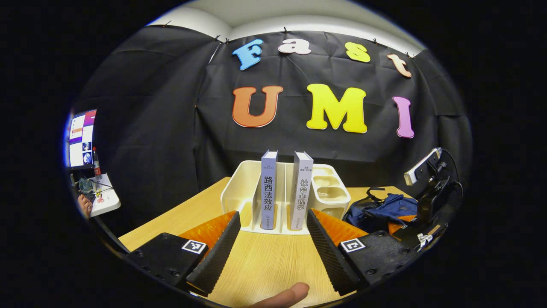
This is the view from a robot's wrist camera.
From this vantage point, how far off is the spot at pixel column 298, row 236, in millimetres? 308
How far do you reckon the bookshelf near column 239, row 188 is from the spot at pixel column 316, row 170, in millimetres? 280
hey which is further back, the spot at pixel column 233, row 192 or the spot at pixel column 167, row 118 spot at pixel column 167, row 118
